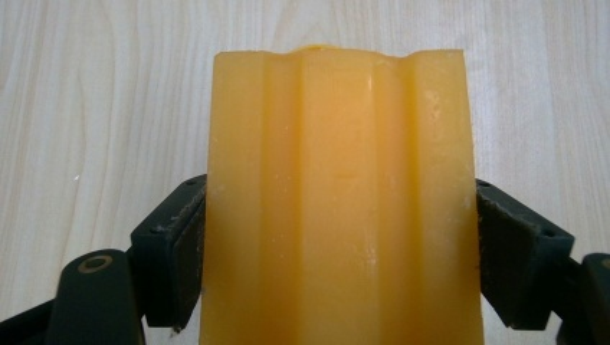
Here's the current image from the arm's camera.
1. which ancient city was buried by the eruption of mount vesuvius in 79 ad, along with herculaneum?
pompeii
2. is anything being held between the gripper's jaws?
yes, the gripper has something between its two jaws.
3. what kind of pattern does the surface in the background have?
pale wood grain
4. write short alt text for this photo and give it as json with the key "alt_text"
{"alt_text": "a yellow-orange ridged block between two black gripper jaws above a pale wood-look surface"}
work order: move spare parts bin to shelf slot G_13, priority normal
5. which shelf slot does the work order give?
G_13
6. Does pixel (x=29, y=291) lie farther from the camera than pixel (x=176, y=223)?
yes
